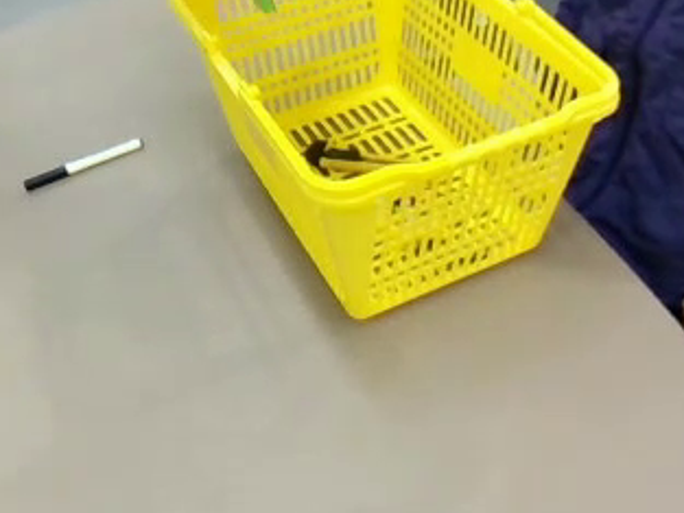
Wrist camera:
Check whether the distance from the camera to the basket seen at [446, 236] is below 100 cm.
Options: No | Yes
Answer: Yes
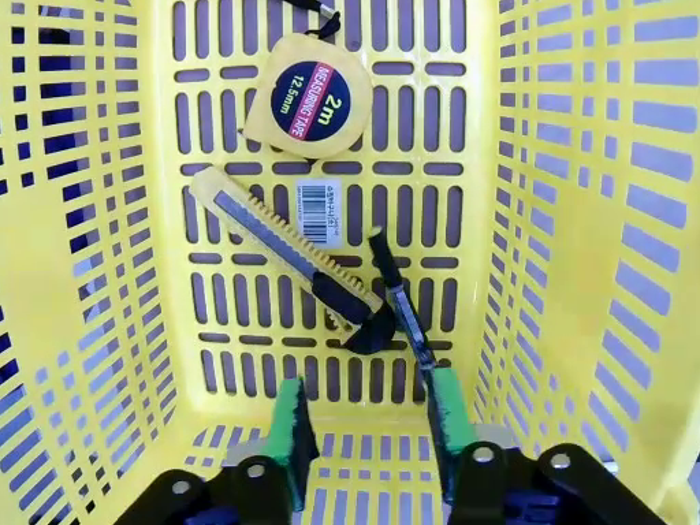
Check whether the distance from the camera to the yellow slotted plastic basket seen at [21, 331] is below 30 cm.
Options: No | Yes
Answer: Yes
